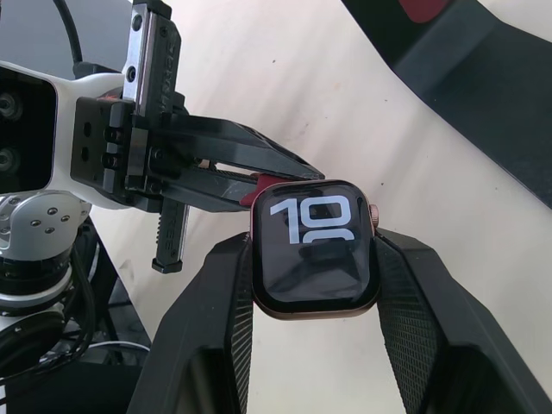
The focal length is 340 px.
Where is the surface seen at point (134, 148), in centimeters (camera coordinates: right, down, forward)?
(-5.9, -2.4, 14.0)

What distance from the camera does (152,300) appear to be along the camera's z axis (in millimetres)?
324

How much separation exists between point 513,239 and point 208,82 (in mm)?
331

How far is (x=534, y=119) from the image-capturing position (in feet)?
0.493

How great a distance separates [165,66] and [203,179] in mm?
52

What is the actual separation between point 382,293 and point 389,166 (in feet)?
0.404

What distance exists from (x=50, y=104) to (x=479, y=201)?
0.192m

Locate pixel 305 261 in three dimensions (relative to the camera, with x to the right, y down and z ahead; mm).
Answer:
(8, 15, 89)

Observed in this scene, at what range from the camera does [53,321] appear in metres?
0.283

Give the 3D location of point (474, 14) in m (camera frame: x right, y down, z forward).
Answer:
(0.105, -0.100, 0.175)

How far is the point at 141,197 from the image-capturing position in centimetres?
15.2

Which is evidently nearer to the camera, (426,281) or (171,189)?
(426,281)

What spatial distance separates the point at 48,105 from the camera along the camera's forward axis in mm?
134

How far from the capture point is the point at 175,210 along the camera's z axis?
0.517 feet

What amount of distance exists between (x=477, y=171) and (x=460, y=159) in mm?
11

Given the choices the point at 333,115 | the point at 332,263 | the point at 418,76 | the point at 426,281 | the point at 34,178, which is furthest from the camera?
the point at 333,115

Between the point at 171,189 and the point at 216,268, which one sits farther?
the point at 171,189

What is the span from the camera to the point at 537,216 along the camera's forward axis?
14.1cm

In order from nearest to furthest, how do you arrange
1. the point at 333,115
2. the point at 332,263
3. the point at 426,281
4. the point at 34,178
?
the point at 426,281, the point at 332,263, the point at 34,178, the point at 333,115

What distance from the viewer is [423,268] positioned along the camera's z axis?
0.230ft

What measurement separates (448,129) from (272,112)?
0.146 m

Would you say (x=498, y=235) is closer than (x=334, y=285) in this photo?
No

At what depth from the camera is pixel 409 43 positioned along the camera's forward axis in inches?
7.29
